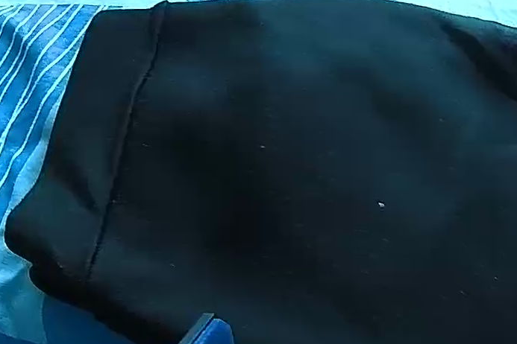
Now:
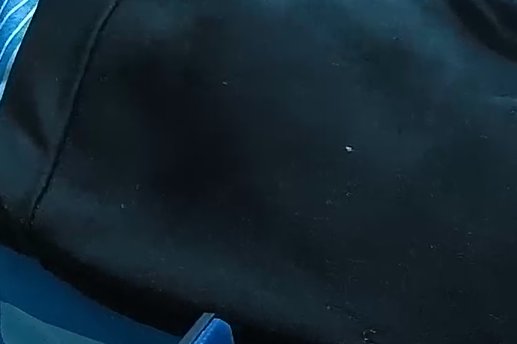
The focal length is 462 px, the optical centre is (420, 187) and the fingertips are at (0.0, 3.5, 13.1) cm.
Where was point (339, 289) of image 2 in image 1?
[376, 335]
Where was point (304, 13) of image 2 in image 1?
[329, 73]
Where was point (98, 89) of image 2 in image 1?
[141, 155]
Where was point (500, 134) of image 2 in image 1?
out of view
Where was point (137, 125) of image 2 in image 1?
[181, 188]
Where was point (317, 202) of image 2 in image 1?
[354, 256]
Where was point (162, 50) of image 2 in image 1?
[198, 115]
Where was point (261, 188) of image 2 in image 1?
[301, 245]
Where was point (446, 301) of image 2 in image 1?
[475, 342]
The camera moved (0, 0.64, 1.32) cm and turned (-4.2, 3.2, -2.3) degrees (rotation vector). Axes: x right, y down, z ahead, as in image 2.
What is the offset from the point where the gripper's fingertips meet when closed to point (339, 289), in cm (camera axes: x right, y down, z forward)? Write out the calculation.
Same point in image 1: (376, 335)
Lens distortion: small
Without the rotation = (376, 335) rotated by (4.2, -3.2, 2.3) degrees = (346, 297)
Shift in y = 297 − 289 = 8 px, too small to triangulate
Depth by eye ≈ 13.7 cm
Right of the camera = (x − centre x) × depth ÷ focal length = (339 − 420) × 13.7 ÷ 462 = -2.4 cm
Down from the camera = (y − centre y) × depth ÷ focal length = (289 − 187) × 13.7 ÷ 462 = 3.0 cm
Offset = (right, down, depth) − fingertips = (-2.4, 3.0, 13.7) − (0.0, 3.5, 13.1) = (-2.4, -0.5, 0.6) cm
If I closed now, would that point be between the fingertips? maybe
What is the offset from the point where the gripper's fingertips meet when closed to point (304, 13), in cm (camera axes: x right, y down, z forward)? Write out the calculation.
Same point in image 1: (329, 73)
Lens distortion: too large to triangulate
Depth by eye ≈ 17.6 cm
Right of the camera ≈ -4.8 cm
Down from the camera ≈ -7.2 cm
Offset = (right, down, depth) − fingertips = (-4.8, -7.2, 17.6) − (0.0, 3.5, 13.1) = (-4.8, -10.7, 4.5) cm
If I closed now, would that point be between the fingertips? no
